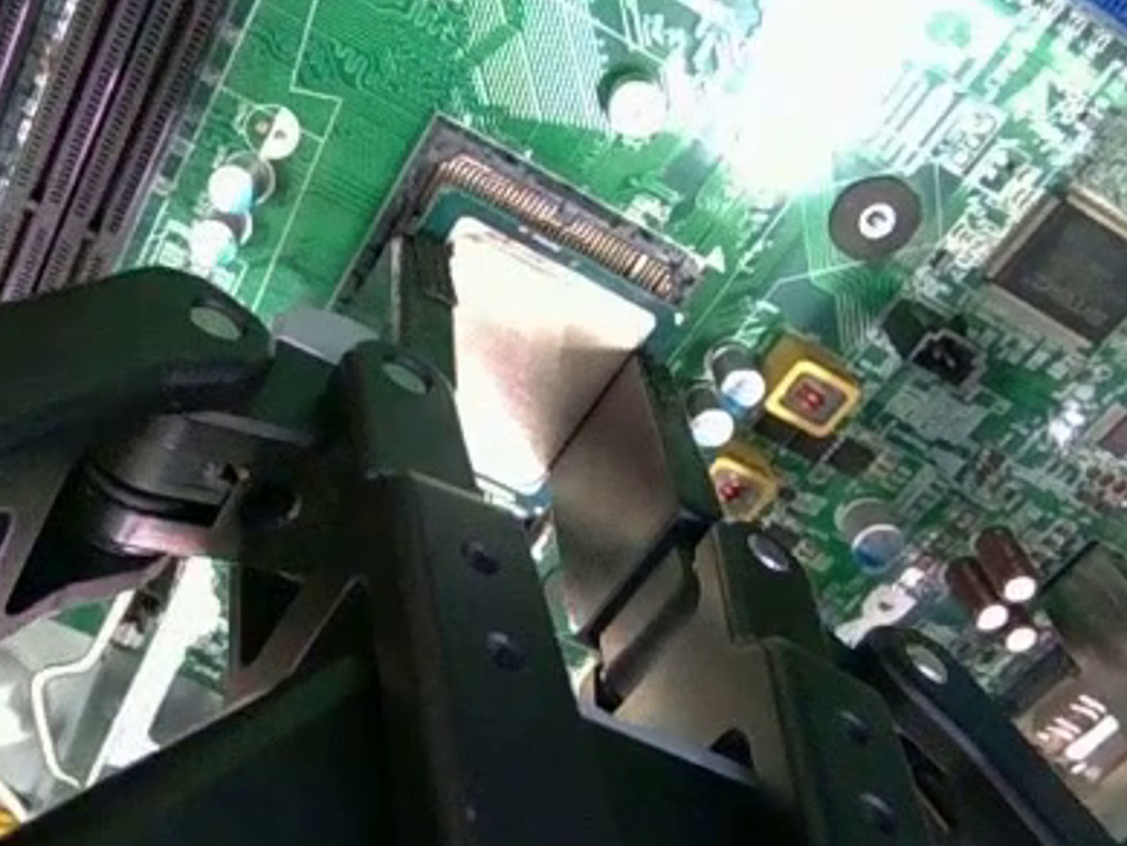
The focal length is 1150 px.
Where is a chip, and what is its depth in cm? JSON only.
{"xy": [1079, 267], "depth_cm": 15.8}
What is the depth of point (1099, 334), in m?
0.16
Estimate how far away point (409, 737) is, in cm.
7.4
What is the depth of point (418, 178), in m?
0.15
